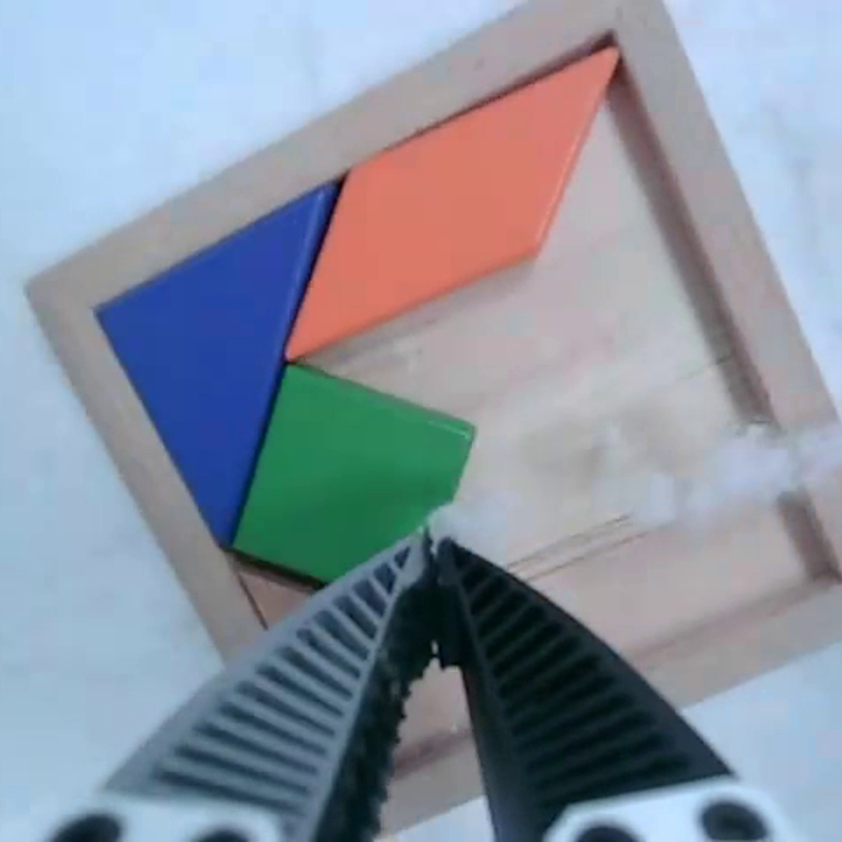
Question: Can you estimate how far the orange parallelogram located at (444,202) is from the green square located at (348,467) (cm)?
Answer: Estimated: 5cm.

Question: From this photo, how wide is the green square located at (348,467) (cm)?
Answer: Just about 3cm.

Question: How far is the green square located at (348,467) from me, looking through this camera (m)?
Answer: Maybe 0.15m.

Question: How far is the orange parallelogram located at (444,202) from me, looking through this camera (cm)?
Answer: The depth is 14cm.

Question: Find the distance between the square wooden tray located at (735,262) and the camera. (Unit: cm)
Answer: About 14cm from the camera.

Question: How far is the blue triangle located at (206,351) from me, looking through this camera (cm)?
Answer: I'd estimate 15cm.

